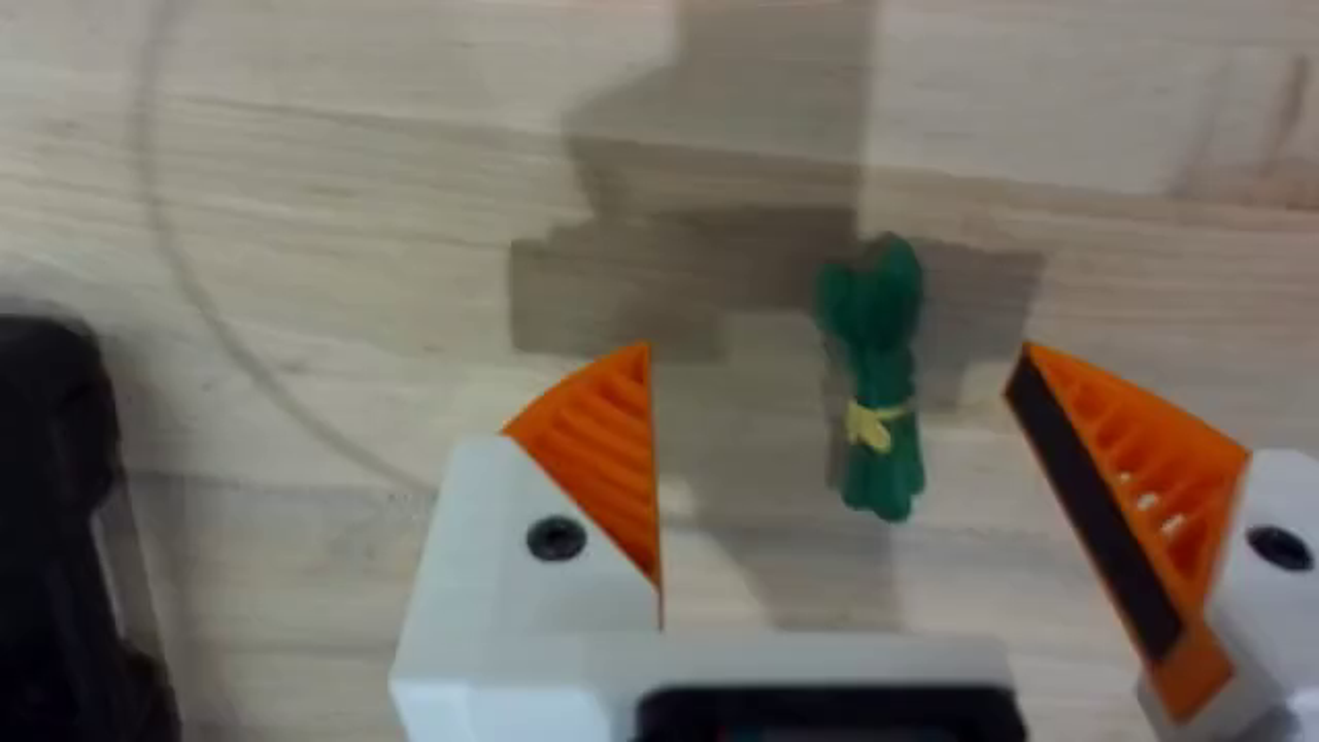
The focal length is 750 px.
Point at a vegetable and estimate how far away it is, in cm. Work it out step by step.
Position in the image: (872, 392)
Edges: (868, 242), (870, 512)
Size in the image = sqrt((870 - 868)^2 + (512 - 242)^2) = 270 px
True size: about 9.4 cm
Distance from the camera = focal length * true size / size in the image = 750 * 9.4 / 270 = 26.1 cm
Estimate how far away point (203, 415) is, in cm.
26.3
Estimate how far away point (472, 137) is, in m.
0.236
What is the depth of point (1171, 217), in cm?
25.1
